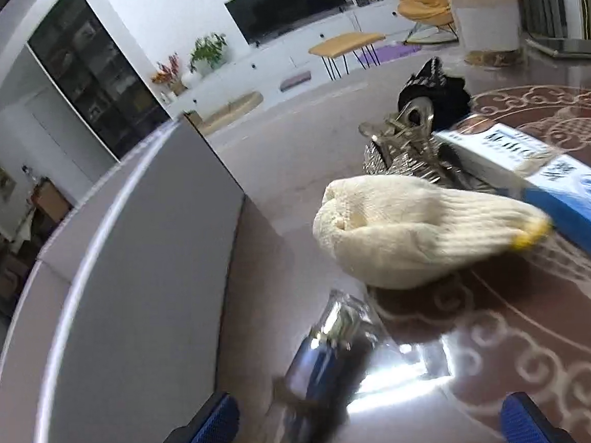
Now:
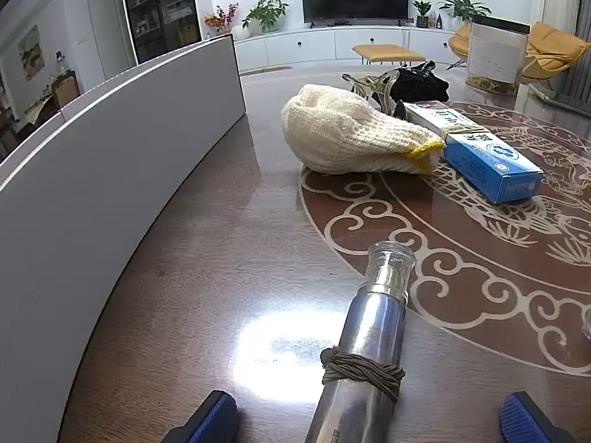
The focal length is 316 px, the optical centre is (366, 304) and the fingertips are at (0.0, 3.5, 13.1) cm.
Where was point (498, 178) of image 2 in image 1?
out of view
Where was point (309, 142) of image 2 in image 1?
[378, 275]
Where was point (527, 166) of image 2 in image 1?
out of view
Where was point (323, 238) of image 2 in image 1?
[444, 398]
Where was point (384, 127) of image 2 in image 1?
[468, 218]
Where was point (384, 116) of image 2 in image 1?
[458, 196]
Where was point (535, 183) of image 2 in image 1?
out of view
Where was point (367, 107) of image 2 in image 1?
[435, 193]
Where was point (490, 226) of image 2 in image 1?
out of view
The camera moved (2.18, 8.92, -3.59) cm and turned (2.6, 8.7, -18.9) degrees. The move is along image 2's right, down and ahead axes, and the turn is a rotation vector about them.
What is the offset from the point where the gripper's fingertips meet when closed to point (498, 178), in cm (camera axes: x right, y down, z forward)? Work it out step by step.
Match in image 1: out of view, so can't triangulate
Depth by eye ≈ 17.0 cm
Right of the camera ≈ 8.1 cm
Down from the camera ≈ -7.7 cm
From the fingertips = (right, down, depth) − fingertips = (8.1, -7.7, 17.0) − (0.0, 3.5, 13.1) = (8.1, -11.2, 3.9) cm
If I closed now, would that point be between the fingertips? no
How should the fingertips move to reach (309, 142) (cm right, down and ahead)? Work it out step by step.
Match in image 1: (378, 275)
Lens distortion: too large to triangulate
Depth by eye ≈ 16.8 cm
Right of the camera ≈ -3.4 cm
Down from the camera ≈ -9.6 cm
From the fingertips = (right, down, depth) − fingertips = (-3.4, -9.6, 16.8) − (0.0, 3.5, 13.1) = (-3.4, -13.1, 3.7) cm
If I closed now, would that point be between the fingertips? no
